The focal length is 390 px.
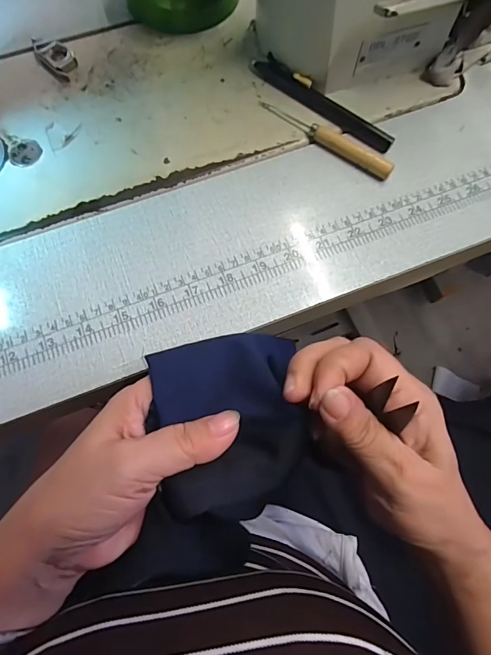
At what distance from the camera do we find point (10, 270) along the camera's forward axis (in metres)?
0.274

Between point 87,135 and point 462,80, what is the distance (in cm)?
31.5

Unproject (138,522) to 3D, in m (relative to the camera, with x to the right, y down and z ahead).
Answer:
(-0.055, 0.101, 0.200)

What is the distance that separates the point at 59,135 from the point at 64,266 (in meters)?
0.115

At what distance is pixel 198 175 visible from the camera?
0.986ft

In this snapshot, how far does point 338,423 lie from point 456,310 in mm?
1027

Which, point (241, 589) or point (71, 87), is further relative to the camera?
point (71, 87)

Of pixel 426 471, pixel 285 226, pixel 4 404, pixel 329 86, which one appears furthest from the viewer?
pixel 329 86

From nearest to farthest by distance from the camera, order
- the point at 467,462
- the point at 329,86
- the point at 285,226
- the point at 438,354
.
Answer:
the point at 285,226
the point at 329,86
the point at 467,462
the point at 438,354

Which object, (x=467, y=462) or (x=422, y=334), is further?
(x=422, y=334)

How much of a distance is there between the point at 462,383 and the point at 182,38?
3.218 ft

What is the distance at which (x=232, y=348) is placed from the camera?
21.6 cm

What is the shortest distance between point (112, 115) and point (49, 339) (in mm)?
189

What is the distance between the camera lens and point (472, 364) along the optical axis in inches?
40.88

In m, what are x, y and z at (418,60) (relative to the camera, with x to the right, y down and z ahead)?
(0.145, -0.224, 0.326)

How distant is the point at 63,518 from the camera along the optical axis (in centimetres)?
16.4

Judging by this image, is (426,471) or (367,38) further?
(367,38)

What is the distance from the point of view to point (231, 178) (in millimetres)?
300

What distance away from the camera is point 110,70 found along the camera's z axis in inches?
12.91

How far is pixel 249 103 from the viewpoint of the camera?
318mm

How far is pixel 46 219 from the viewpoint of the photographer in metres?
0.286

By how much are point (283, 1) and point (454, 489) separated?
1.131ft

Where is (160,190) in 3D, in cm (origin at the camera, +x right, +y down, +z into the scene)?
(-6.5, -10.5, 29.5)
